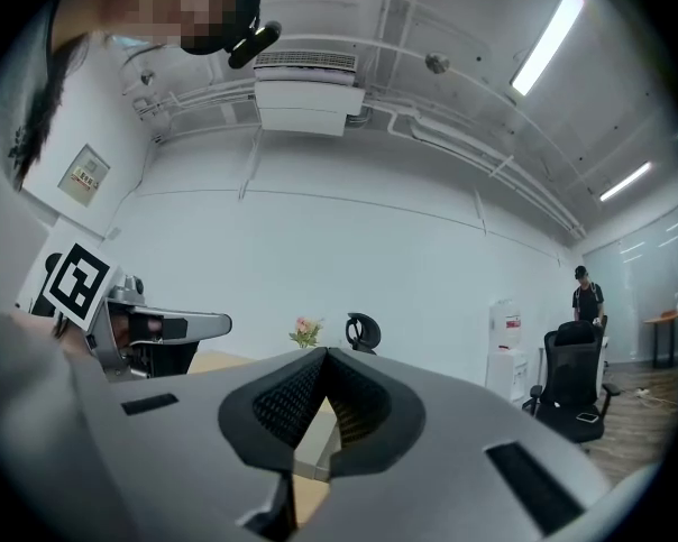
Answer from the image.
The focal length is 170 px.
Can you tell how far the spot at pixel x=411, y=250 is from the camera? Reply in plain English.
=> The spot at pixel x=411, y=250 has a depth from the camera of 1.38 m.
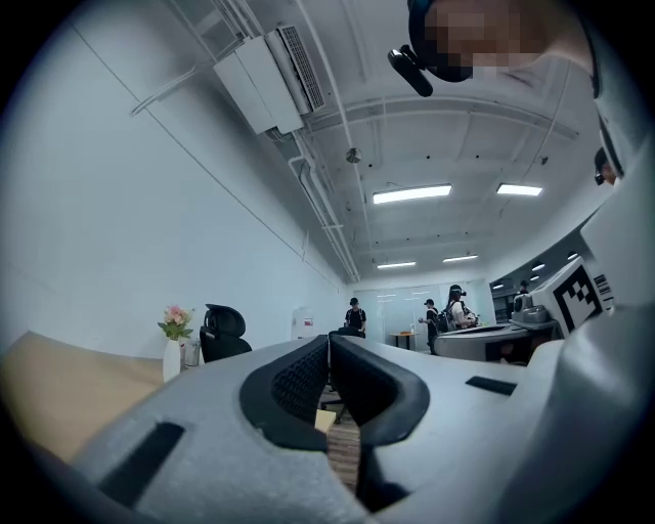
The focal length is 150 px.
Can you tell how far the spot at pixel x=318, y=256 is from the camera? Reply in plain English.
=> The spot at pixel x=318, y=256 has a depth from the camera of 3.28 m.
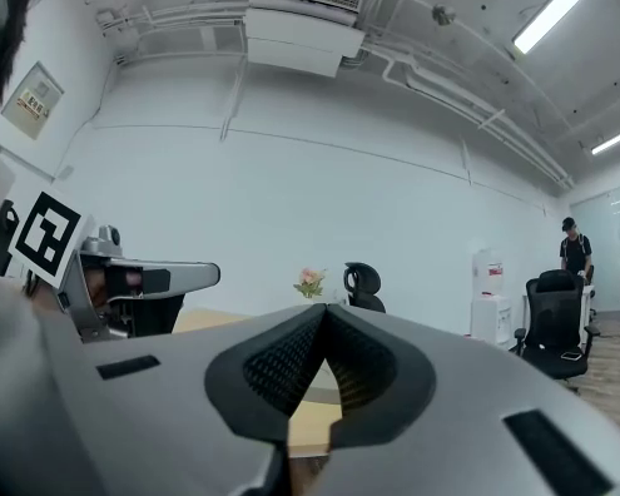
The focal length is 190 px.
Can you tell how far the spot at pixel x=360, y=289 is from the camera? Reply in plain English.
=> The spot at pixel x=360, y=289 has a depth from the camera of 0.97 m.
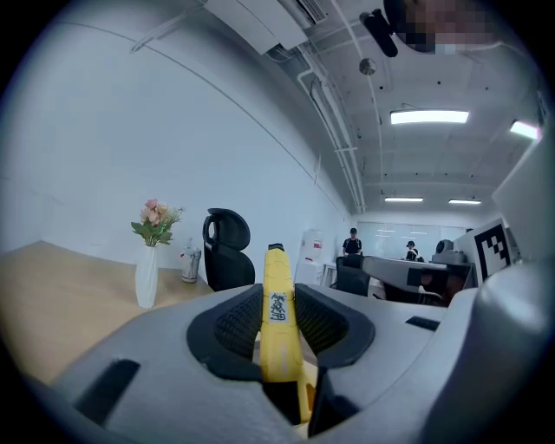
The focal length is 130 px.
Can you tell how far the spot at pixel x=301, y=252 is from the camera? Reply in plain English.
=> The spot at pixel x=301, y=252 has a depth from the camera of 1.77 m.
